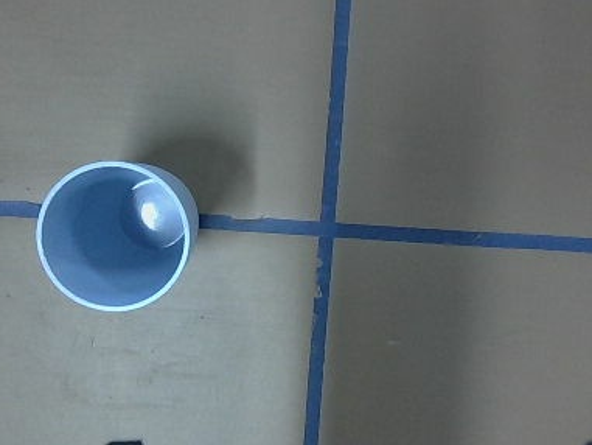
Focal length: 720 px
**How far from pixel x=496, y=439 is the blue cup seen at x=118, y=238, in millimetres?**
About 291 mm

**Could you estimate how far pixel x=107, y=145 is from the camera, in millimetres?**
About 475 mm

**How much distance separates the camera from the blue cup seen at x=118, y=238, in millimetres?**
About 475 mm

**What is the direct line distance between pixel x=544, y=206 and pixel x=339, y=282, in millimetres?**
About 146 mm

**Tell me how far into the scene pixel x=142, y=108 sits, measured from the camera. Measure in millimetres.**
About 471 mm

